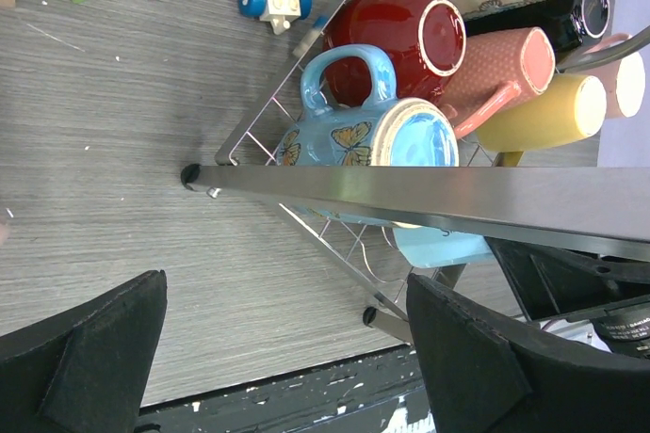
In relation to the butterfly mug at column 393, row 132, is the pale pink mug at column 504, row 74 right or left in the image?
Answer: right
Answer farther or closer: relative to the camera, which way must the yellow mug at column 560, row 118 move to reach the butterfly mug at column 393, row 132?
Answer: closer
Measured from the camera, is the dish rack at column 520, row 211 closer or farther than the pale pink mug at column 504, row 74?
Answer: closer
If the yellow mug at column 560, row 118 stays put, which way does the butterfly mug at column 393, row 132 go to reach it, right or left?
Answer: right
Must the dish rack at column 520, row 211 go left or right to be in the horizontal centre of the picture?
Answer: left
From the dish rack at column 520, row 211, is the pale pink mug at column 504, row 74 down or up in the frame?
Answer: up
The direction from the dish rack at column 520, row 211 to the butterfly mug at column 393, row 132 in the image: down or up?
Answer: up
